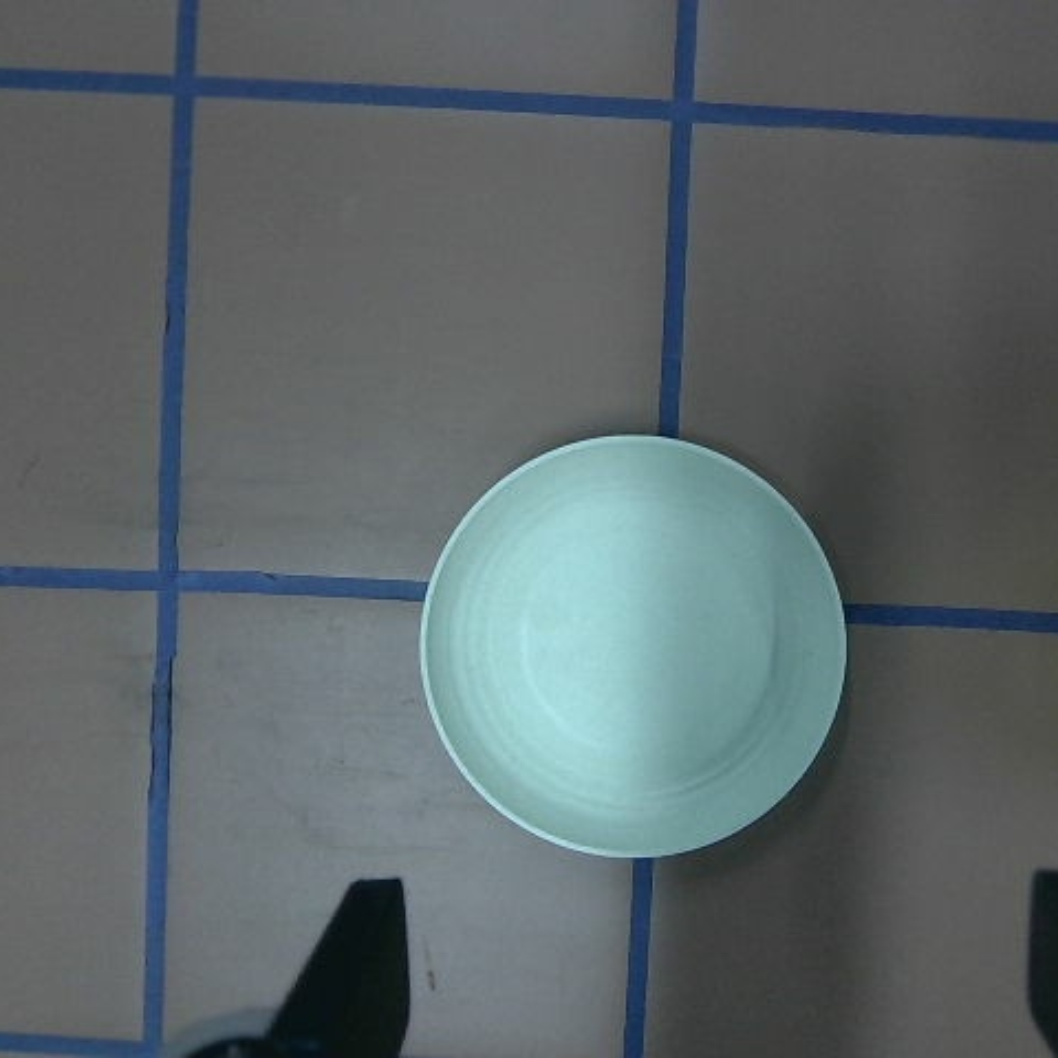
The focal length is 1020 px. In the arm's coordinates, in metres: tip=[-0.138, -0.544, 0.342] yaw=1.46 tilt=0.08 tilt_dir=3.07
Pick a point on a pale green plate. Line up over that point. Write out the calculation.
Pale green plate: pixel (633, 633)
Where the gripper would land: (660, 630)
Error right in the picture ≈ -0.013 m
Error up in the picture ≈ -0.001 m
Picture right, in the arm's axes = (cos(yaw), sin(yaw)) = (cos(1.46), sin(1.46)) = (0.111, 0.994)
Picture up, in the arm's axes = (-sin(yaw), cos(yaw)) = (-0.994, 0.111)
Move = error right × picture right + error up × picture up = -0.013 × (0.111, 0.994) + (-0.001) × (-0.994, 0.111) = (0.000, -0.013) m
New position = tip + move = (-0.138, -0.544) + (0.000, -0.013) = (-0.138, -0.557) m
Distance to move = √(0.000² + (-0.013)²) = 0.013 m
Lined up before the move (within 0.02 m)? 0.013 < 0.02, so yes
